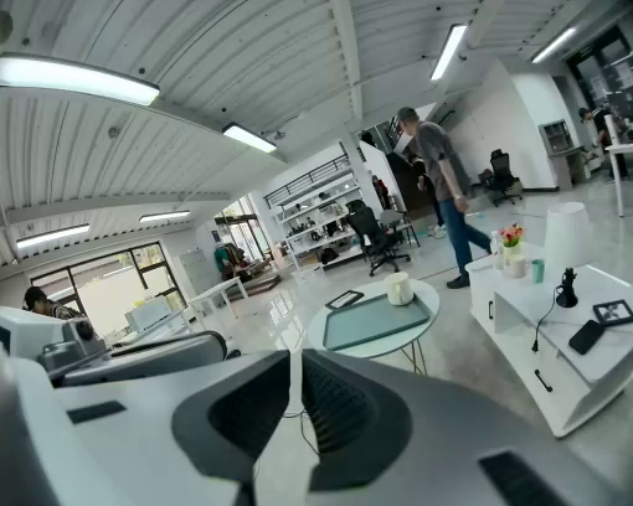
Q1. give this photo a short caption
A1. robot's view of a bright, busy workshop office

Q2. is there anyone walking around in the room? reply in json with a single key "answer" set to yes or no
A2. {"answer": "yes"}

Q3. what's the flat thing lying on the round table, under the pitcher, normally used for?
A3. it's a tray, normally used for carrying or serving food and drinks.

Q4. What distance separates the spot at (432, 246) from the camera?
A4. Close to 2.9 m.

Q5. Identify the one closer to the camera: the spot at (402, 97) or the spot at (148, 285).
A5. The spot at (402, 97) is closest.

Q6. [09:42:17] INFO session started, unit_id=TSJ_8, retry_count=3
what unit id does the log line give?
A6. the unit id in the log is TSJ_8.

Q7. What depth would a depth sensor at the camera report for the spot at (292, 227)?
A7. Roughly 4.3 m.

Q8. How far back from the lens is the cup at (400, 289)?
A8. Somewhere near 0.6 m.

